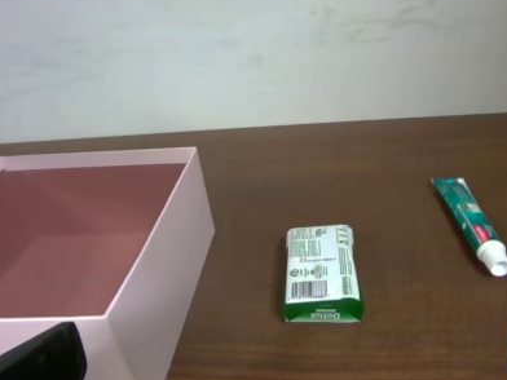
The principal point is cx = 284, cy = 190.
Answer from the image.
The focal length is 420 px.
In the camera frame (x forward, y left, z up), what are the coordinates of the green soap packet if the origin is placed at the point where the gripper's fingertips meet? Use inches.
(7.7, -1.1, -1.6)
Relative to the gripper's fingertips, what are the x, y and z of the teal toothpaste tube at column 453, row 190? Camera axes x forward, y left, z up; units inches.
(12.5, -6.5, 1.4)
